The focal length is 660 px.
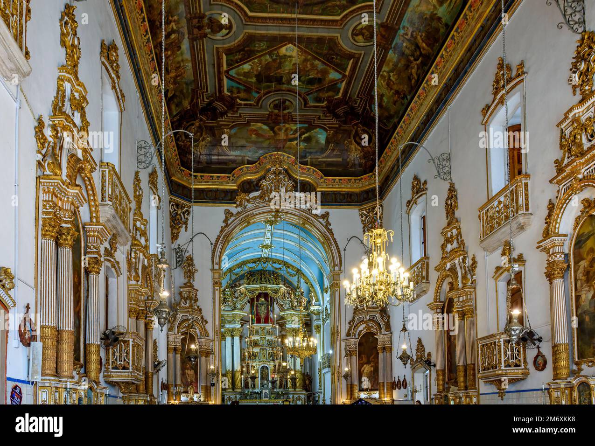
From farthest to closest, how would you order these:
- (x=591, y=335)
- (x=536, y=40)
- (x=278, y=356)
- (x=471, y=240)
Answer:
(x=278, y=356), (x=471, y=240), (x=536, y=40), (x=591, y=335)

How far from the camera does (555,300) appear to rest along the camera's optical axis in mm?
10725

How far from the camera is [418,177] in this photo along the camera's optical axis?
20.4m

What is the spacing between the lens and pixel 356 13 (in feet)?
60.8

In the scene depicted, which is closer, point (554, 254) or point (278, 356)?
point (554, 254)

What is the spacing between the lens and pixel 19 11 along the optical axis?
23.5 feet

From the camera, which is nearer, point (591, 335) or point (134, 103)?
point (591, 335)

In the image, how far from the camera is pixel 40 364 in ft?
25.4

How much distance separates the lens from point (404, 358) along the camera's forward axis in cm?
1974

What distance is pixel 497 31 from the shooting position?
46.5 feet

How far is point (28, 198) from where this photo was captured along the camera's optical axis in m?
7.60

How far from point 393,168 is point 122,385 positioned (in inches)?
540

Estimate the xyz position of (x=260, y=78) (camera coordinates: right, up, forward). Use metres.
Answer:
(-1.27, 4.91, 22.31)

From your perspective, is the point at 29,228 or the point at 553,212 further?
the point at 553,212

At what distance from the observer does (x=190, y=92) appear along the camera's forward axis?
22.3m

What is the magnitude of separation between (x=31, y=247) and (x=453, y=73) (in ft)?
41.2

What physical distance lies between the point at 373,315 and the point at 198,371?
6.85 m

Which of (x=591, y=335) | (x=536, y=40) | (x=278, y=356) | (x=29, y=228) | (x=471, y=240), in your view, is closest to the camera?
(x=29, y=228)

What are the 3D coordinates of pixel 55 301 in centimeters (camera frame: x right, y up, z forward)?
(-322, -105, 874)

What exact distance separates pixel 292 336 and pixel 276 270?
5.70m

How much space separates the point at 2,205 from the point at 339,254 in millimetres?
19600

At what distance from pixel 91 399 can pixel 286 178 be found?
52.2 ft

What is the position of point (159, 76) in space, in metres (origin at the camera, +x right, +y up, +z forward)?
(-3.99, 4.26, 19.02)
